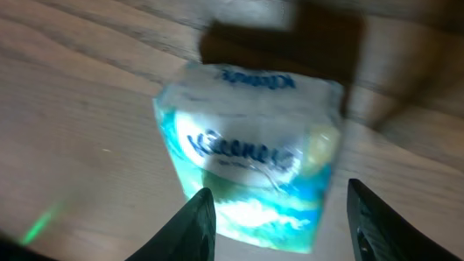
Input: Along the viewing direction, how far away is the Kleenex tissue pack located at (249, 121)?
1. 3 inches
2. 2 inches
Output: 1
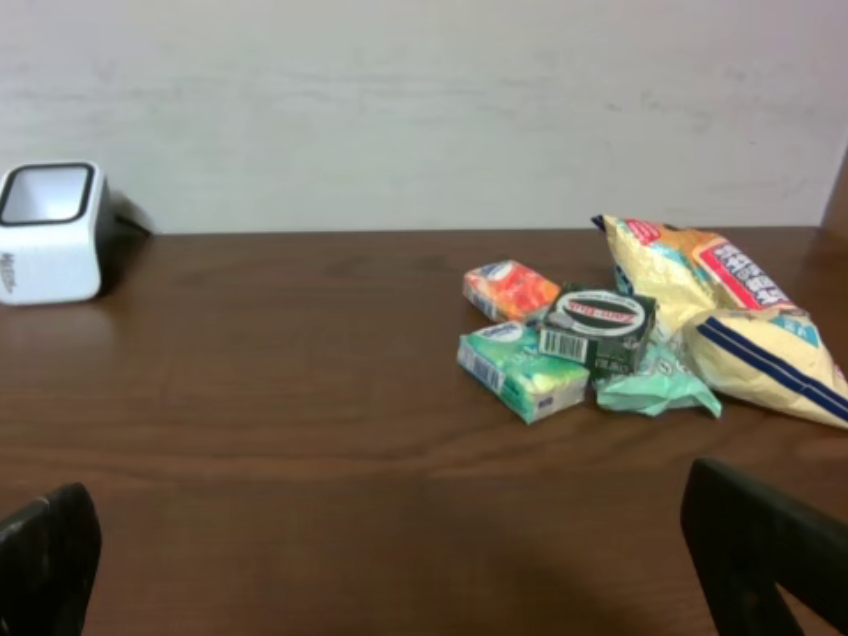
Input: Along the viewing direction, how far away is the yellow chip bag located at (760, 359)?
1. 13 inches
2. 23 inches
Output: 1
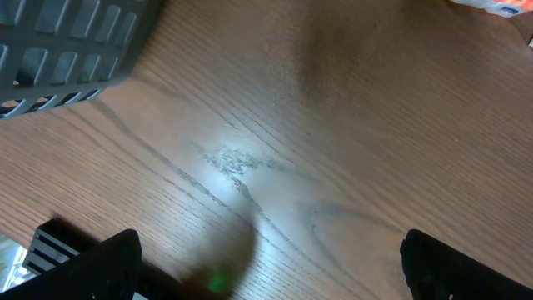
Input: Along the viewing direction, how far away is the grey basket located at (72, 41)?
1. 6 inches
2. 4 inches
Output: 1
